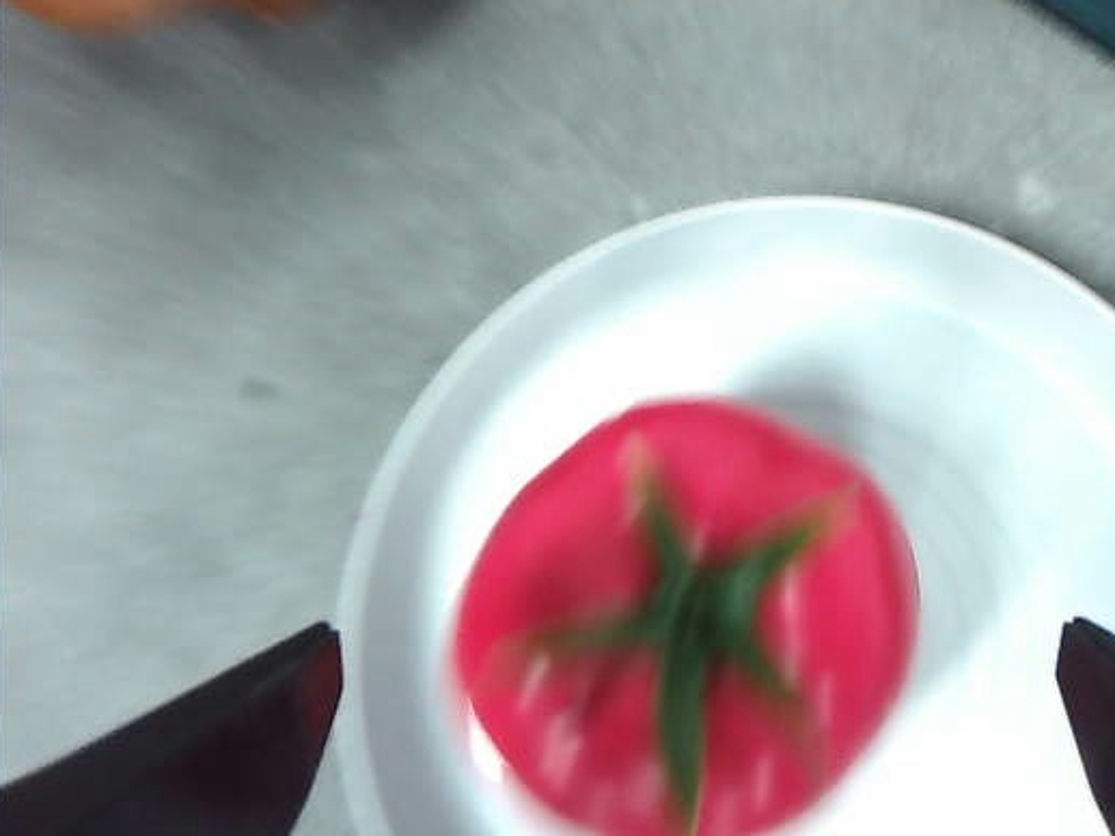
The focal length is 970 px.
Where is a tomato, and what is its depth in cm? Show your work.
Pixel: (689, 621)
Edge pixels: (512, 504), (863, 747)
Size in pixels = √((863 − 512)² + (747 − 504)²) = 427 px
True size ≈ 7.0 cm
Distance from the camera = focal length × true size / size in pixels = 970 × 7.0 / 427 = 15.9 cm
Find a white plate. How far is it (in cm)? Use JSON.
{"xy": [1062, 481], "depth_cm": 19.8}
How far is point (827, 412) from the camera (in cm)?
20.9
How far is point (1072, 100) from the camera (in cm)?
21.5
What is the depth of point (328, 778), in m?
0.22
